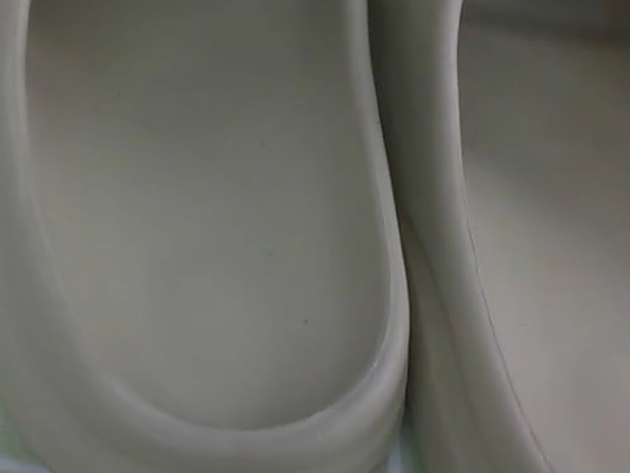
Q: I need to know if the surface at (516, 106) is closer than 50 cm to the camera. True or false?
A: True
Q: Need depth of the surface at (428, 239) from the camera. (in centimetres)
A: 26 cm
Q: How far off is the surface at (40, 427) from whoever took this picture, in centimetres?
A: 23 cm
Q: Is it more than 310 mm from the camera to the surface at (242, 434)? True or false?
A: False
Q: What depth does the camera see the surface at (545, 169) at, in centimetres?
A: 30 cm
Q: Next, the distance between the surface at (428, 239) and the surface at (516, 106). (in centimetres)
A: 8 cm
